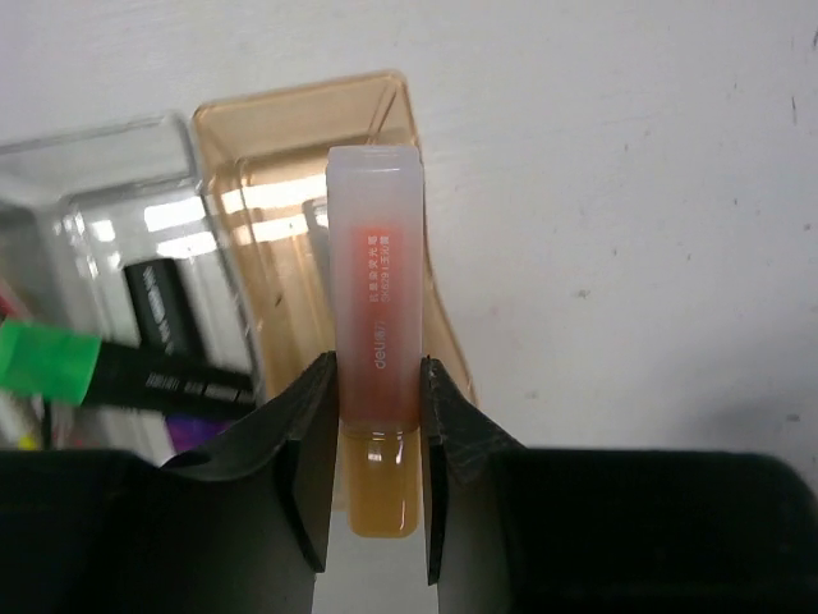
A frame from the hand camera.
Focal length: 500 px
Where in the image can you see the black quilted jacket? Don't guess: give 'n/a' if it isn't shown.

n/a

How far is the fingertip position from the green-and-black highlighter? Don't guess: give 'n/a' if it isn't shown.

12.4 cm in a straight line.

Approach-axis distance from fingertips to the stubby pink-orange highlighter, please. Don't guess: give 'n/a' if it isn't shown.

0.8 cm ahead.

how far ahead along the gripper direction is the pale orange-tan bin
Don't guess: give 'n/a' if it isn't shown.

The pale orange-tan bin is 12.4 cm ahead.

